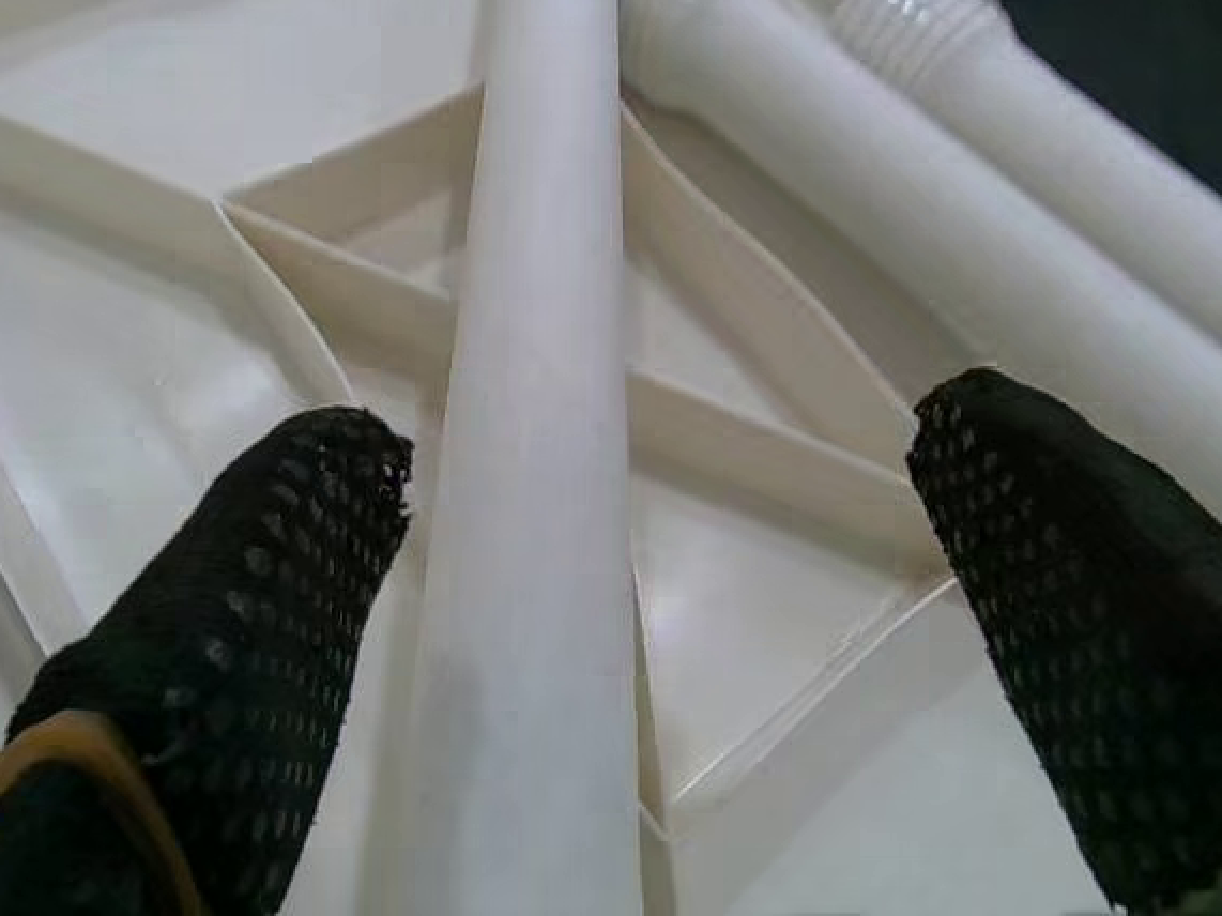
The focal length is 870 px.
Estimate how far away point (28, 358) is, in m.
0.168
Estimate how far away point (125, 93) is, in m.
0.199
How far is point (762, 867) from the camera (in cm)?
14.4
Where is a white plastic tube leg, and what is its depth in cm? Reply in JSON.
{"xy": [722, 48], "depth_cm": 18.6}
